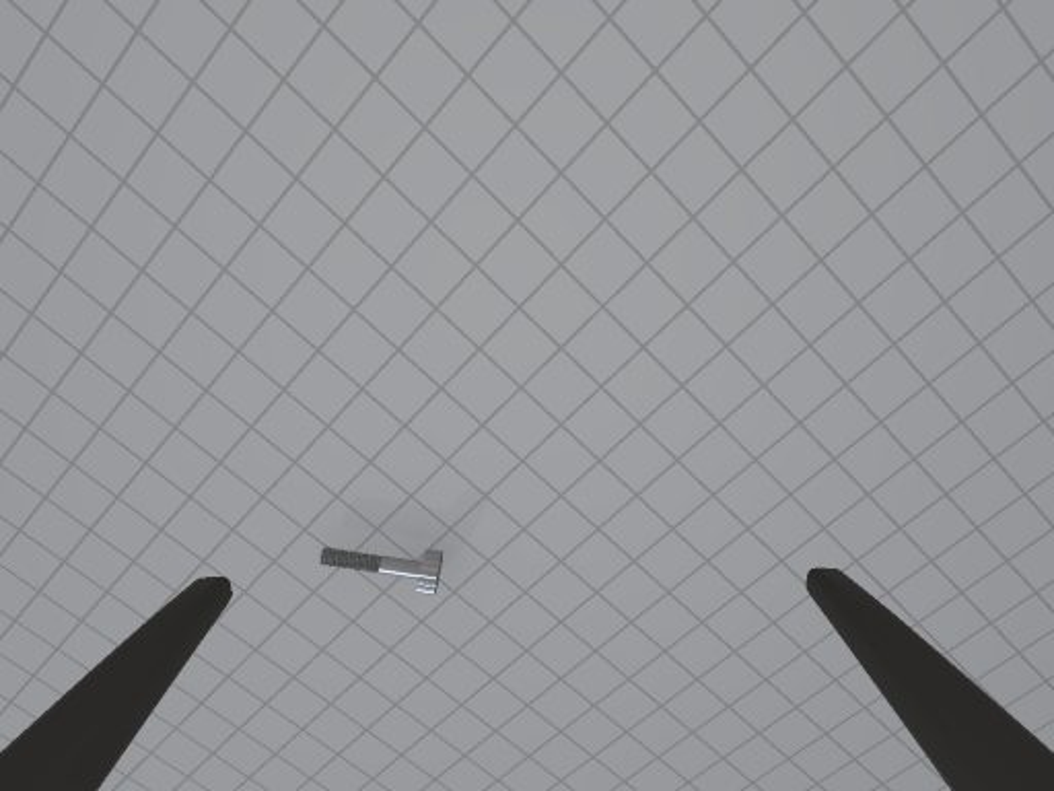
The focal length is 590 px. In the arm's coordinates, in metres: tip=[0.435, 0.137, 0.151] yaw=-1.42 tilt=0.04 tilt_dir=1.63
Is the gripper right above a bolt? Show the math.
Bolt: pixel (390, 565)
Where the gripper would land: (528, 457)
Gap right in the image ≈ -0.038 m
Gap up in the image ≈ -0.029 m
Image right, in the arm's axes = (cos(yaw), sin(yaw)) = (cos(-1.42), sin(-1.42)) = (0.150, -0.989)
Image up, in the arm's axes = (-sin(yaw), cos(yaw)) = (0.989, 0.150)
Move = gap right × image right + gap up × image up = -0.038 × (0.150, -0.989) + (-0.029) × (0.989, 0.150) = (-0.034, 0.033) m
Goal = tip + move = (0.435, 0.137) + (-0.034, 0.033) = (0.401, 0.170) m
Length of the move = √((-0.034)² + 0.033²) = 0.047 m
Lined up (within 0.02 m)? 0.047 ≥ 0.02, so no
